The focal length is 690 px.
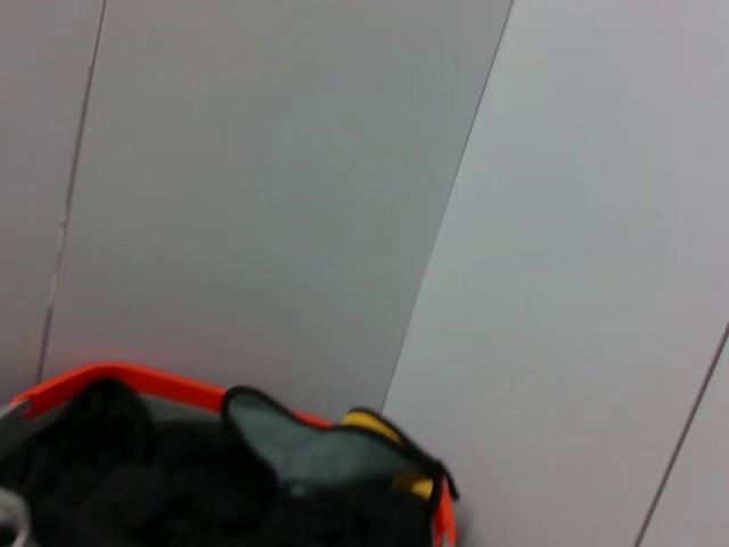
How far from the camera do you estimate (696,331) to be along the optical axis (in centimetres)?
46.9

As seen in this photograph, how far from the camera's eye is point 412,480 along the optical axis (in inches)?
24.82

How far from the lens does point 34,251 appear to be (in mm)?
663

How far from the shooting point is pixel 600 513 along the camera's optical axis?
0.524 meters

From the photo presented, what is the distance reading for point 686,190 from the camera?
498 mm

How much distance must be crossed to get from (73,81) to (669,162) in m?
0.511

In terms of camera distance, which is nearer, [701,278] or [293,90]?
[701,278]

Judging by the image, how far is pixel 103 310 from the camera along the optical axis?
27.78 inches

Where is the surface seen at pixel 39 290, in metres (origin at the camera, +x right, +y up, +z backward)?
(-0.323, -0.014, -0.675)

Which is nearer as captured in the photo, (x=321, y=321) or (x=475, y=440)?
(x=475, y=440)

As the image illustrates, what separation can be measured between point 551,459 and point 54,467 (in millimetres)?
418

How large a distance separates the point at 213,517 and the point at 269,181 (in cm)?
33.4

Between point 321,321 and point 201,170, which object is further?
point 321,321

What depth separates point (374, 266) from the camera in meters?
0.804

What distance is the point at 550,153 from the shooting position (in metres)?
0.652

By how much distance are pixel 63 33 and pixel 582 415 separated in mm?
551

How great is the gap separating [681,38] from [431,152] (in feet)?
1.003

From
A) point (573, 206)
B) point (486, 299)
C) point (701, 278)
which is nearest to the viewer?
point (701, 278)

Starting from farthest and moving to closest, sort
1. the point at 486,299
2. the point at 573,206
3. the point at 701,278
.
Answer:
the point at 486,299, the point at 573,206, the point at 701,278

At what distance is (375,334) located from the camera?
0.838 meters

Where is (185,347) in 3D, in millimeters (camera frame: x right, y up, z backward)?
(-204, -78, -752)

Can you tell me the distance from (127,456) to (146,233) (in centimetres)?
21.9

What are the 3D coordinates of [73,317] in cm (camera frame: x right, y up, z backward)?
(-29.9, -4.2, -69.7)
